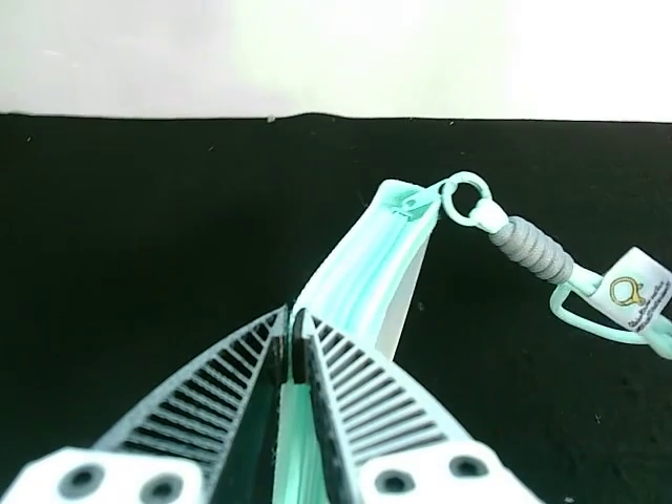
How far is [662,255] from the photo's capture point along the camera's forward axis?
1.168 feet

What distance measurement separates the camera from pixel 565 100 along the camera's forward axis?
1.395ft

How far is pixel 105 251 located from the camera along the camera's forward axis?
381mm

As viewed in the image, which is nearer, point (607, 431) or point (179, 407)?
point (179, 407)

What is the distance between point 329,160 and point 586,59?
0.236 m

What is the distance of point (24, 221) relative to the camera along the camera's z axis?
0.396 metres

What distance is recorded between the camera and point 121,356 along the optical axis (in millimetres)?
349

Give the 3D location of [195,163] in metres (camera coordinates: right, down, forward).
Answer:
(-0.111, -0.070, 0.412)

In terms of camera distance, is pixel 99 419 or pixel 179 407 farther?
pixel 99 419

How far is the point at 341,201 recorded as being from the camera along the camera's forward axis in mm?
388

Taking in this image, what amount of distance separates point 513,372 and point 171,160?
31.9 centimetres

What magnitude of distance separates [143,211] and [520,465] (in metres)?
0.332

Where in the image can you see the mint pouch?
(362, 278)

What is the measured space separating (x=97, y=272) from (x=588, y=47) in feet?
1.457

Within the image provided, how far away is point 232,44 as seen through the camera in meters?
0.428

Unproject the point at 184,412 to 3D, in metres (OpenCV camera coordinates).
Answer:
(-0.027, 0.032, 0.092)

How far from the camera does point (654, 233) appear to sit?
36.4cm

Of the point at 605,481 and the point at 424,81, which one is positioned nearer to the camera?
the point at 605,481
